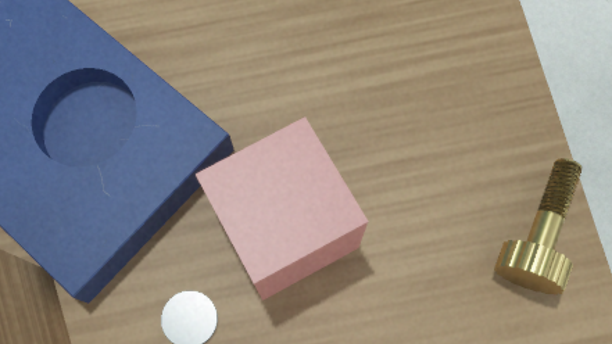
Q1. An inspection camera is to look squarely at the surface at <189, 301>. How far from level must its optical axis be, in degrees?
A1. 90

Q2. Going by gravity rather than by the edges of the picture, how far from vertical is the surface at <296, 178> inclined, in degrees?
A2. 90

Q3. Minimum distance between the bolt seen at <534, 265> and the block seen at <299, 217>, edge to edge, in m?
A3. 0.048

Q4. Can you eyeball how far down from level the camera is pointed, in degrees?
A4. 71

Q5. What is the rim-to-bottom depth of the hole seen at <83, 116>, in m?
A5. 0.012

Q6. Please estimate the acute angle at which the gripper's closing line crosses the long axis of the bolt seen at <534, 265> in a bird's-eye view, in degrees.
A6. 65

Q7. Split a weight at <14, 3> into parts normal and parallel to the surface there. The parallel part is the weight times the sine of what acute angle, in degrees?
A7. 0

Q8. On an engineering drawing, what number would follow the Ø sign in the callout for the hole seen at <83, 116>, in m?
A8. 0.041

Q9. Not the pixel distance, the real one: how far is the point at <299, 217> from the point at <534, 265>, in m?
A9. 0.081

